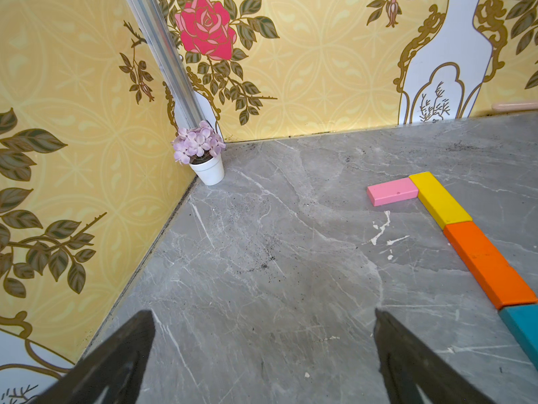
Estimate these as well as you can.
(1) Forward distance along the approach axis, fingertips to the pink bar at x=387, y=192? Tell me briefly.
Solution: 9.2 in along the approach axis.
(2) What's the approach distance from the fingertips to the orange bar at x=506, y=288? Tell me briefly.
Solution: 3.6 in along the approach axis.
(3) Q: how far are the fingertips from the yellow bar at x=448, y=212? Tell me briefly.
Solution: About 12.0 in.
(4) Looking at this frame, should the TCP go left to align with the orange bar at x=506, y=288? Write 1 for yes and 0 for no.
Solution: 0
(5) Relative to the gripper, how far over to the left or right is the pink bar at x=387, y=192? Tell me briefly.
Solution: Around 7.4 in to the right.
